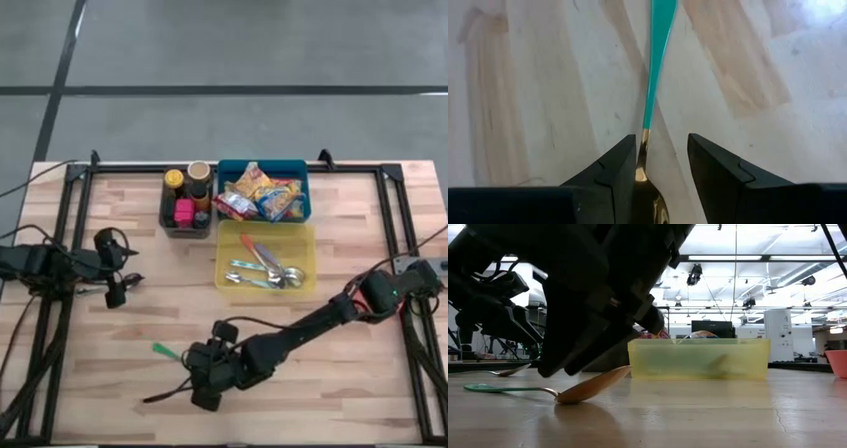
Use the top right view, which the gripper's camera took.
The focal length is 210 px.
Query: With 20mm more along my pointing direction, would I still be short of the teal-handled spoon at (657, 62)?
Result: yes
